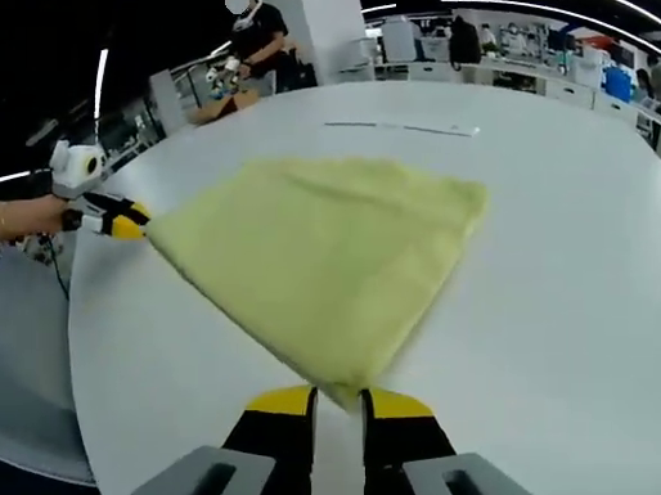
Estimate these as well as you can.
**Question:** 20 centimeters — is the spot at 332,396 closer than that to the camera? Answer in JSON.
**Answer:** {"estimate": true}

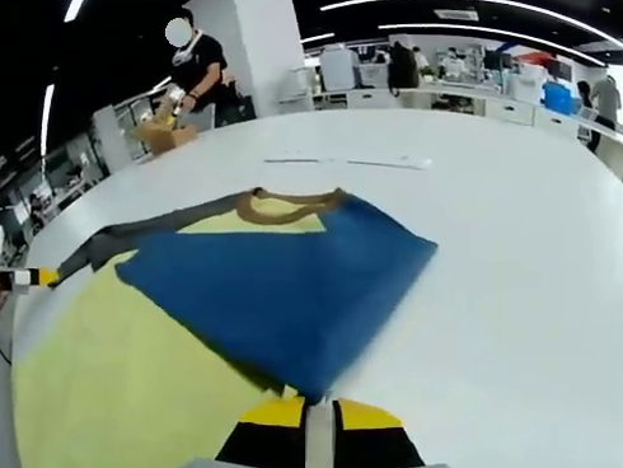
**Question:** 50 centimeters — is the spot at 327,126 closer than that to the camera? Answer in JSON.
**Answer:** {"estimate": false}

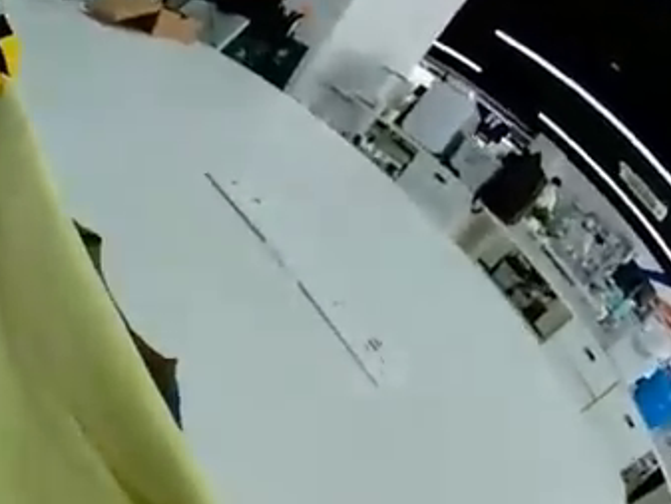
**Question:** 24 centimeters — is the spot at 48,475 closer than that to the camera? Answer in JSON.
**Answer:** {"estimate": true}

